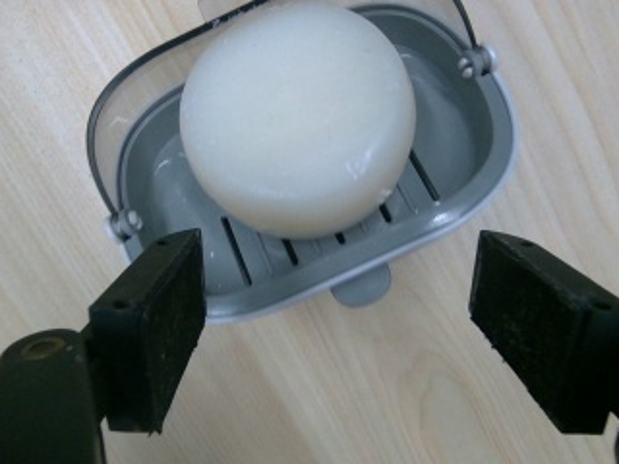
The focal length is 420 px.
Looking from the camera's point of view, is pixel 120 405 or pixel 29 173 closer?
pixel 120 405

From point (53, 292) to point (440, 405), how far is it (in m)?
0.183

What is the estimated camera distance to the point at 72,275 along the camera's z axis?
0.180 metres

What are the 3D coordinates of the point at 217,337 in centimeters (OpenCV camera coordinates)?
(-4.1, 4.7, 18.7)

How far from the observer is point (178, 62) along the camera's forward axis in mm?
170

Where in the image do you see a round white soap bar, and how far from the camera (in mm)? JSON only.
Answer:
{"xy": [298, 116], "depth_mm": 126}

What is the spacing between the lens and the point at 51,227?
17.7 cm

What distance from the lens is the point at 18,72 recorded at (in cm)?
16.8

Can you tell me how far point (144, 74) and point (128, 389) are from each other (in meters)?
0.140

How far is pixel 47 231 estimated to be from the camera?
177mm

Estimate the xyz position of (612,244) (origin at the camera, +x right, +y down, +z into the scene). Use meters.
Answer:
(0.138, 0.006, 0.192)

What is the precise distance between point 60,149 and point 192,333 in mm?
126

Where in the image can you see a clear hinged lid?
(113,99)

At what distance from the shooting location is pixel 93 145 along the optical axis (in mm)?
173

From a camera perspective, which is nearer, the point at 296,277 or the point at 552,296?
the point at 552,296

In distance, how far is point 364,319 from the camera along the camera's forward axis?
18.9 cm

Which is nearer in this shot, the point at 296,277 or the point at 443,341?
the point at 296,277

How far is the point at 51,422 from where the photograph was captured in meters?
0.051

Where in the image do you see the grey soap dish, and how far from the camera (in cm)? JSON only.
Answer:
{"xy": [463, 194], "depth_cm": 15.3}

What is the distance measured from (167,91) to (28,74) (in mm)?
57
